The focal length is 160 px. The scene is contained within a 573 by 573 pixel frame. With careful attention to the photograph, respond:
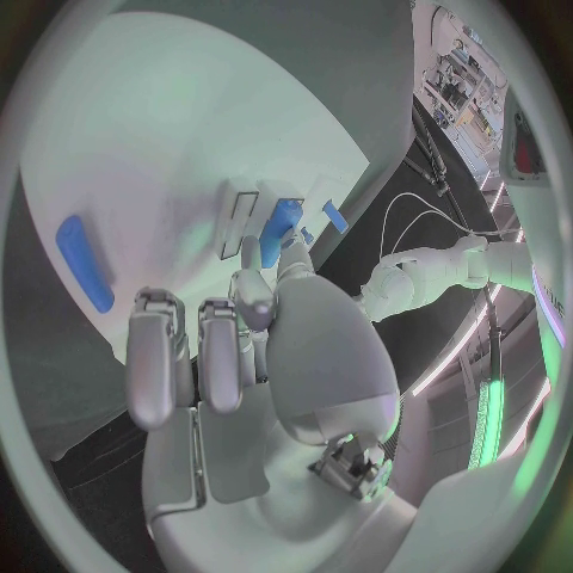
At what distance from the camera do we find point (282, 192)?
0.120 m

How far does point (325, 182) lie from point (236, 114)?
0.144 m

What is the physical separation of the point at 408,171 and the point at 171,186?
2.562 feet

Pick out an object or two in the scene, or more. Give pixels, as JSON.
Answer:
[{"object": "long blue bar", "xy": [85, 264]}]

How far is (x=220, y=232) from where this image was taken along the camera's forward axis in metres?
0.115

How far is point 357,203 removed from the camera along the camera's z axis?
40.5cm

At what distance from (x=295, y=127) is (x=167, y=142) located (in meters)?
0.084

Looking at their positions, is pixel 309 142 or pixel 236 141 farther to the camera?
pixel 309 142

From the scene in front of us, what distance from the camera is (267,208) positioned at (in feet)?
0.393

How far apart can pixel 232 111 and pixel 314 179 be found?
4.69 inches

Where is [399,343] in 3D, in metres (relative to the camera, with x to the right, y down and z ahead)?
(0.745, 0.288, 0.830)

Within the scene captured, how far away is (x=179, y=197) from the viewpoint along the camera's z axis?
7.6cm

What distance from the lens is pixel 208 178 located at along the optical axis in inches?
3.20

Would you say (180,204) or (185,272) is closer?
(180,204)

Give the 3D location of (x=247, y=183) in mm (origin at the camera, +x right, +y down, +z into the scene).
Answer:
(-22, -56, 100)

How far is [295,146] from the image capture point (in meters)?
0.108

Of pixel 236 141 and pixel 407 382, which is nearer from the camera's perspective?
pixel 236 141

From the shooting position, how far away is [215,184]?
8.8cm
